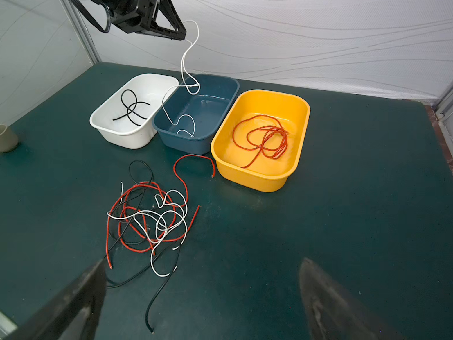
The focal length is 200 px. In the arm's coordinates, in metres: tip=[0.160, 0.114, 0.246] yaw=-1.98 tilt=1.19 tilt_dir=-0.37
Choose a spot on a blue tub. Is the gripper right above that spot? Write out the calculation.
Blue tub: pixel (186, 145)
Where the gripper would land: (219, 318)
Offset right in the image: about -0.050 m
Offset up in the image: about 0.286 m
Image right, in the arm's axes = (cos(yaw), sin(yaw)) = (cos(-1.98), sin(-1.98)) = (-0.398, -0.917)
Image up, in the arm's axes = (-sin(yaw), cos(yaw)) = (0.917, -0.398)
Move = offset right * image right + offset up * image up = -0.050 * (-0.398, -0.917) + 0.286 * (0.917, -0.398) = (0.282, -0.068) m
New position = tip + move = (0.160, 0.114) + (0.282, -0.068) = (0.442, 0.046) m
Length of the move = sqrt(0.282^2 + (-0.068)^2) = 0.290 m
Lined up (within 0.02 m)? 0.290 >= 0.02, so no
